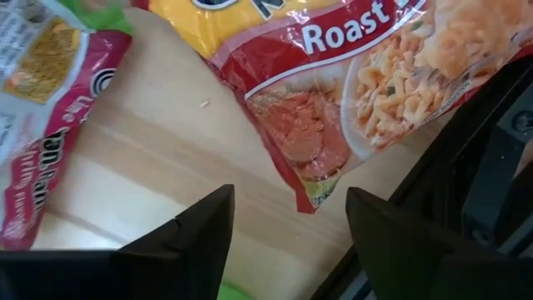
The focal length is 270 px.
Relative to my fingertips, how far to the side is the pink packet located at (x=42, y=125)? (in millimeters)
From here, 104 millimeters to the left.

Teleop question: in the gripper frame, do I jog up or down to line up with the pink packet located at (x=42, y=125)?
You'd move up.

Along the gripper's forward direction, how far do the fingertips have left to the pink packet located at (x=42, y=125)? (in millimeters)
Around 12 millimeters forward.

